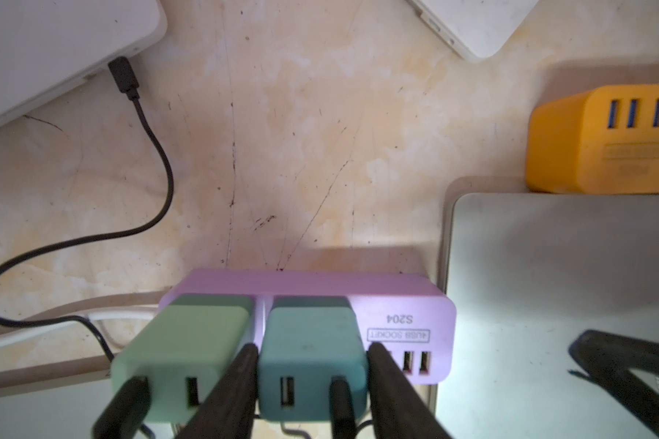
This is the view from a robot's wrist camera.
Prompt: Determine whether the silver laptop near (546, 285) or the white laptop near (32, 57) is closer to the gripper's fingertip.
Response: silver laptop

Prompt: How far must you still advance to be level with the orange USB hub? (Unit: cm) Round it. Digits only.
Response: 6

Prompt: How far must the fingertips go to be at the purple power strip? (Unit: cm) Round it. Digits only.
Response: 6

Prompt: whats the distance gripper tips -> the teal charger near (310, 350)
(Unit: cm) Round it. Digits only.
Response: 1

Prompt: How should I move, left or right, to get my gripper in line with the light green charger near (184, 342)?
Response: left

Prompt: What planar nudge makes the fingers point straight at the orange USB hub? (Unit: cm) Round it. Digits only. Count right and up as positive.
Response: (+14, +6)

